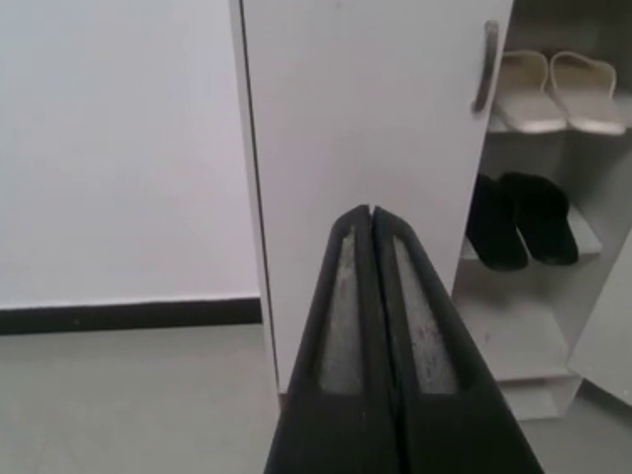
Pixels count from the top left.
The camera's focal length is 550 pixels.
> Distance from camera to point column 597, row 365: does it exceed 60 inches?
No.
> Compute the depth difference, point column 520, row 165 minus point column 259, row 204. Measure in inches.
The difference in camera distance, point column 520, row 165 minus point column 259, row 204, is 13.1 inches.
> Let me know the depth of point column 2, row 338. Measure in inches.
As far as I can tell, point column 2, row 338 is 43.2 inches from the camera.
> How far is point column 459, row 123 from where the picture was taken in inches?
The picture puts point column 459, row 123 at a depth of 22.2 inches.
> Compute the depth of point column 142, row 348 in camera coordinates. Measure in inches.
The camera's distance to point column 142, row 348 comes out to 42.4 inches.
